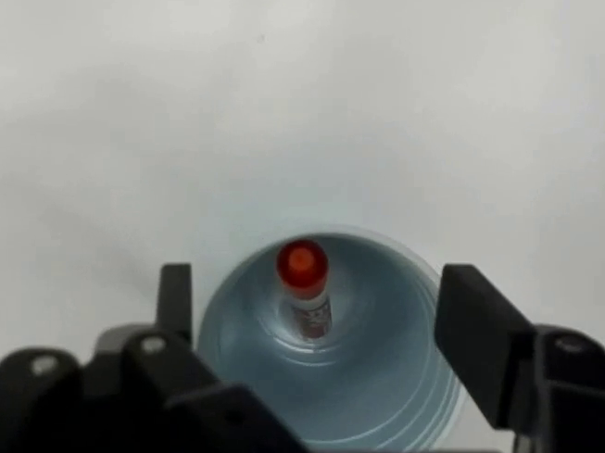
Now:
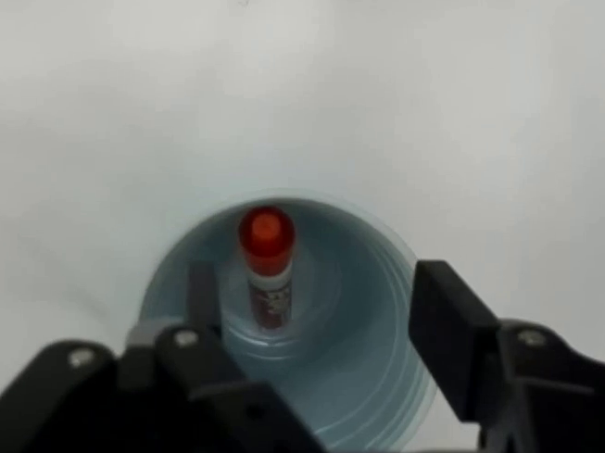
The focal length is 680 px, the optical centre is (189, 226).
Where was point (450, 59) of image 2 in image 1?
[457, 78]
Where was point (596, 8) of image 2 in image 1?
[592, 15]
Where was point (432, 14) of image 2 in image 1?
[435, 37]
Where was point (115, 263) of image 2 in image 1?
hidden
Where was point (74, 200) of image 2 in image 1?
[119, 242]
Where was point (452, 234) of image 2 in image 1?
[474, 240]
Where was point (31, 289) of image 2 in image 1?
[88, 326]
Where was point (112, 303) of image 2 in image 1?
hidden
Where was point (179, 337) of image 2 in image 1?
on the gripper
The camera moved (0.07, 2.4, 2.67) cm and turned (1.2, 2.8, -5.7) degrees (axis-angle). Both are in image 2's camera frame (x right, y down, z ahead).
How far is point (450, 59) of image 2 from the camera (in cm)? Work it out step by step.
Same point in image 1: (457, 78)
Lens distortion: small
With the camera's turn undone = (457, 78) rotated by (-1.2, -2.8, 5.7) degrees = (431, 120)
Disparity in y = 120 - 59 = 61 px
Pixels from centre = 120 - 226 = -106 px
Depth = (focal length * move down - pixels from centre * move ahead) / disparity = (680 * 2.4 - (-106) * 2.67) / 61 = (1632 - (-283.02)) / 61 = 1915.02 / 61 = 31.4 cm
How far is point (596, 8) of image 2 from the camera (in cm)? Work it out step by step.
Same point in image 1: (592, 15)
Lens distortion: small
With the camera's turn undone = (592, 15) rotated by (-1.2, -2.8, 5.7) degrees = (564, 74)
Disparity in y = 74 - 8 = 66 px
Pixels from centre = 74 - 226 = -152 px
Depth = (focal length * move down - pixels from centre * move ahead) / disparity = (680 * 2.4 - (-152) * 2.67) / 66 = (1632 - (-405.84)) / 66 = 2037.84 / 66 = 30.9 cm
